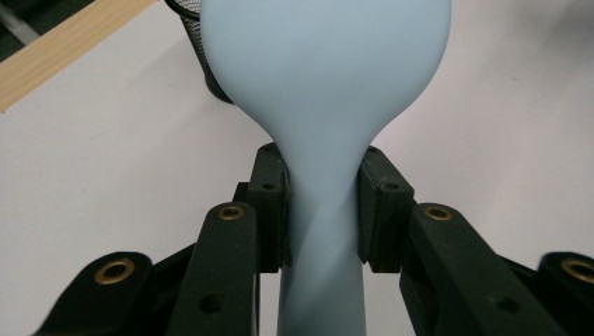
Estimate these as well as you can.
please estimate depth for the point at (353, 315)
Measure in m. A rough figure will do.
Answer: approx. 0.10 m
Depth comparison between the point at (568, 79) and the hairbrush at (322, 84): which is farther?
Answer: the point at (568, 79)
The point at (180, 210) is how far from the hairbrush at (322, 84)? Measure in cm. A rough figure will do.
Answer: approx. 20 cm
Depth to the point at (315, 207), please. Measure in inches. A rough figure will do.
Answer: approx. 4 in
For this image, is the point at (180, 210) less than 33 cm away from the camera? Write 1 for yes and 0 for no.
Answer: 1
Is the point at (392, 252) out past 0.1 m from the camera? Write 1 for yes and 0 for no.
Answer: 0
